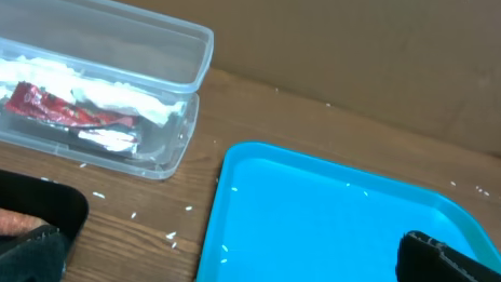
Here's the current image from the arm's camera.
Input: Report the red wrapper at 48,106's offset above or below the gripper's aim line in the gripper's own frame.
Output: 6.4 cm down.
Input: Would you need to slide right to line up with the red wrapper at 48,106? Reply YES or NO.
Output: NO.
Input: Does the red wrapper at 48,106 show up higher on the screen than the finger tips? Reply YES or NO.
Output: YES.
